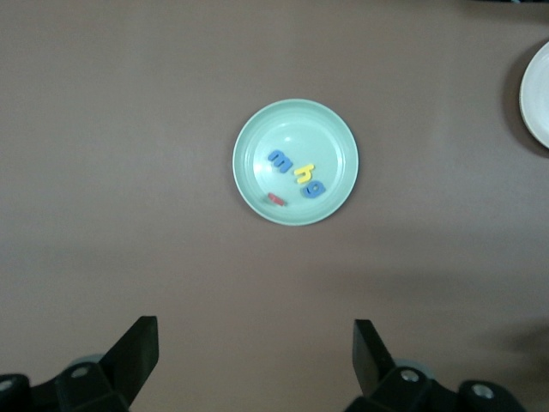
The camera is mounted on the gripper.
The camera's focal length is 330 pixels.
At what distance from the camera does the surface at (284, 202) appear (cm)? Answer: Close to 55.3 centimetres.
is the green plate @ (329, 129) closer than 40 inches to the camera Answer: Yep.
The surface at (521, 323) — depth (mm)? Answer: 552 millimetres, roughly.
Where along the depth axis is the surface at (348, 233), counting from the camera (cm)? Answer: Roughly 55.6 centimetres from the viewpoint.
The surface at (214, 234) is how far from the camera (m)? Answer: I'd estimate 0.566 metres.
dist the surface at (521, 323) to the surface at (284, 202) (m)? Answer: approx 0.445 metres
